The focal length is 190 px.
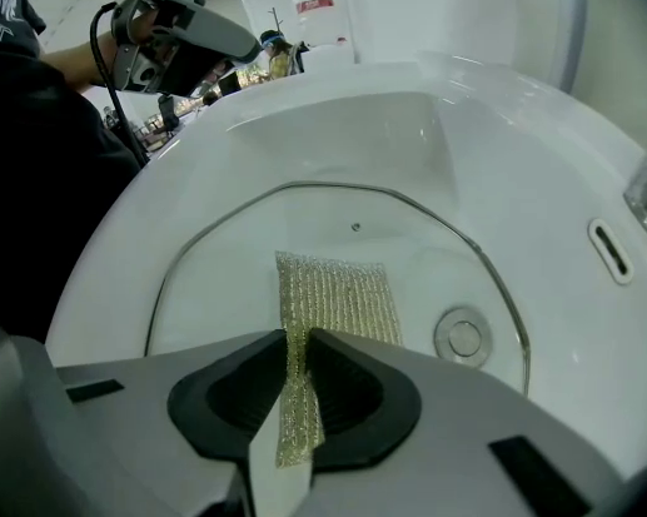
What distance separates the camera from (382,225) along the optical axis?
0.806 ft

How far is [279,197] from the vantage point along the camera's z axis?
276mm

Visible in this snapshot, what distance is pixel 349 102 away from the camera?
0.739 feet

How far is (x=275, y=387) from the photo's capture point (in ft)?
0.330

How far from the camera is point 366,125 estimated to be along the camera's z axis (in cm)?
24.7

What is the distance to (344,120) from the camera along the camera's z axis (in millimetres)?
241

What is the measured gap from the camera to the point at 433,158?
0.840 ft

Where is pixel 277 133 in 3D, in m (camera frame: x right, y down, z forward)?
(-0.066, -0.188, 0.241)

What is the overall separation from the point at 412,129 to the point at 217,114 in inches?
12.97

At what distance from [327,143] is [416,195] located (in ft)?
0.511

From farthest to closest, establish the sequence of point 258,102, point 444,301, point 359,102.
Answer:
1. point 258,102
2. point 359,102
3. point 444,301

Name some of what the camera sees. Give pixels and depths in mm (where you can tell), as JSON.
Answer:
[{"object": "drain", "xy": [462, 336], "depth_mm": 173}, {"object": "cloth", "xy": [343, 294]}, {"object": "lid", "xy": [215, 276]}]

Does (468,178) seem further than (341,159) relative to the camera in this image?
No

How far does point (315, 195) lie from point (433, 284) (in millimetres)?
199

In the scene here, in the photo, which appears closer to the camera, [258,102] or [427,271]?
[427,271]

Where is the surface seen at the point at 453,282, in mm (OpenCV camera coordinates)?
(149, 29, 199)

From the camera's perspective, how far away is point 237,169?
23.5 cm

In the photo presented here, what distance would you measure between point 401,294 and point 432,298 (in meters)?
0.035
